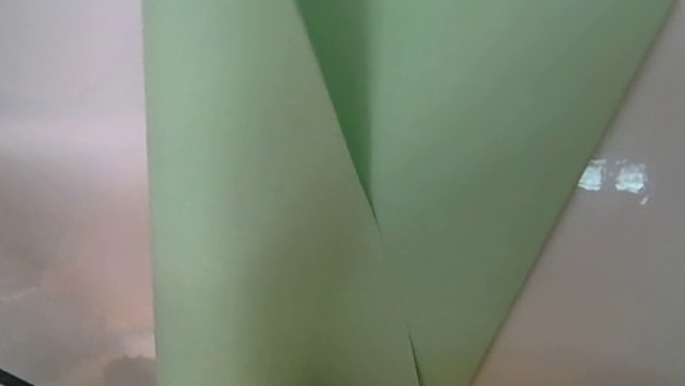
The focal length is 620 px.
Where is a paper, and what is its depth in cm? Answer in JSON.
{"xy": [470, 32], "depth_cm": 7.5}
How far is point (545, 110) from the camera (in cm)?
7.2
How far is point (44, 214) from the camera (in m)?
0.13
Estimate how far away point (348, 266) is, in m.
0.08
